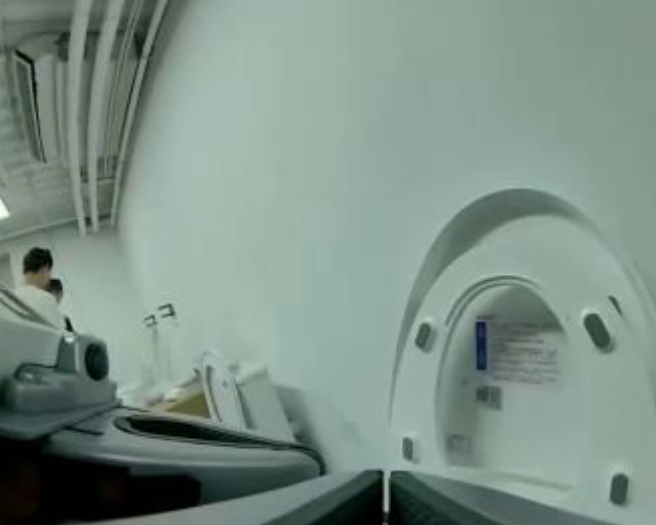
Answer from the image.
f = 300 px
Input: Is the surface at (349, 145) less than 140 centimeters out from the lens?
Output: Yes
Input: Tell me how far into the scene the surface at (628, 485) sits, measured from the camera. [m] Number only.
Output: 0.168
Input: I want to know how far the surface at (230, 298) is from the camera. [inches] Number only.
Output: 56.7
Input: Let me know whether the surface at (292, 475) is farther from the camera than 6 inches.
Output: No
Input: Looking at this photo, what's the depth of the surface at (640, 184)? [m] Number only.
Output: 0.294
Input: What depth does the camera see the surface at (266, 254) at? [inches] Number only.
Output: 43.7
